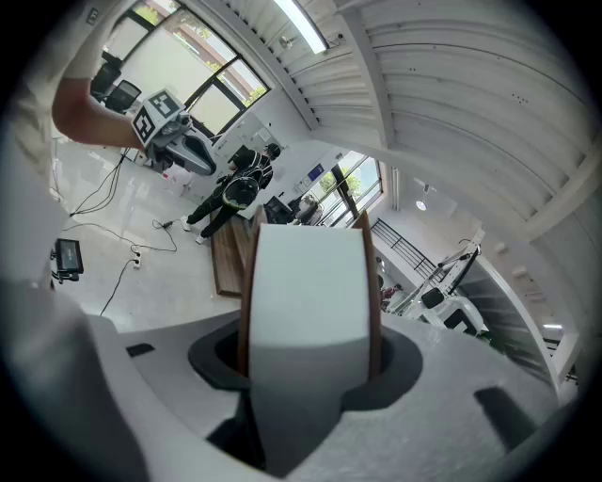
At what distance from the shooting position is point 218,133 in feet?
7.33

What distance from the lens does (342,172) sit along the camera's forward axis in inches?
166.95

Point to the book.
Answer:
(306,293)

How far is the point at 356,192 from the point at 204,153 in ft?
18.69

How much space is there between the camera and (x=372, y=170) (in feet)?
15.61

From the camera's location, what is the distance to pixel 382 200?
18.858 feet

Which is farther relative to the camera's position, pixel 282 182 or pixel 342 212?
pixel 342 212

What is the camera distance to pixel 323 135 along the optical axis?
247.0 centimetres

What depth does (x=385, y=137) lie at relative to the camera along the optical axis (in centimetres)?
139.8

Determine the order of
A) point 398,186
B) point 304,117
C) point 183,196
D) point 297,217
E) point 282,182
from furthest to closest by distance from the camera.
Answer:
1. point 398,186
2. point 297,217
3. point 282,182
4. point 304,117
5. point 183,196

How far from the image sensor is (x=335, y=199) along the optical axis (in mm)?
4923

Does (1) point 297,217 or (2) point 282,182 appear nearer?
(2) point 282,182

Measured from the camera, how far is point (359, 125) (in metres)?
1.81

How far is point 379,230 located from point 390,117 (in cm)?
582.2

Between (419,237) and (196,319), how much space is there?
23.774 feet

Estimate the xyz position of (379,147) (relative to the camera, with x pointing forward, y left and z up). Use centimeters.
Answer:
(160.5, -107.0, 124.0)

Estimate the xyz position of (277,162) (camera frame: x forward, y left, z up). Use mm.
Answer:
(2547, 468, 1468)

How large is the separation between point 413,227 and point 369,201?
229.5 centimetres
